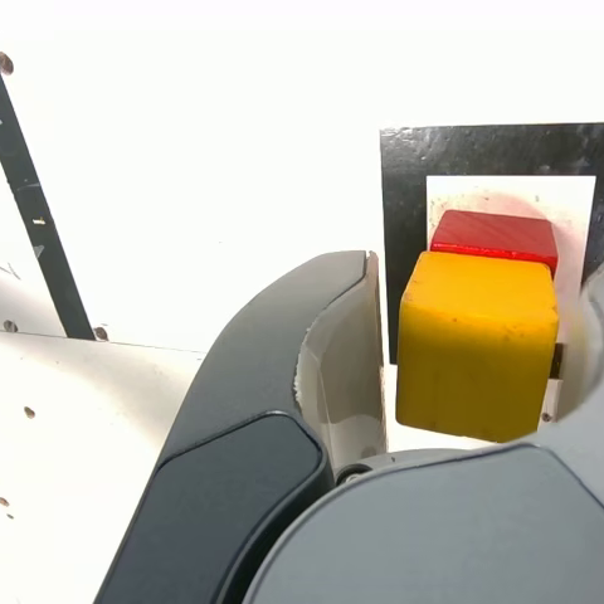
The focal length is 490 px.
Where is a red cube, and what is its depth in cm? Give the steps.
Position in the image: (496, 235)
Opposite edges: (438, 226), (557, 247)
Apparent size = sqrt((557 - 438)^2 + (247 - 226)^2) = 121 px
Physical size: about 4.0 cm
Distance = focal length * physical size / apparent size = 490 * 4.0 / 121 = 16.2 cm
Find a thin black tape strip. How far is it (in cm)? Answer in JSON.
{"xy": [30, 201], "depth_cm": 24.3}
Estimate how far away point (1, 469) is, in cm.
35.7
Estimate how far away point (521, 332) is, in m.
0.119
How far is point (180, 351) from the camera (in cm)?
26.2
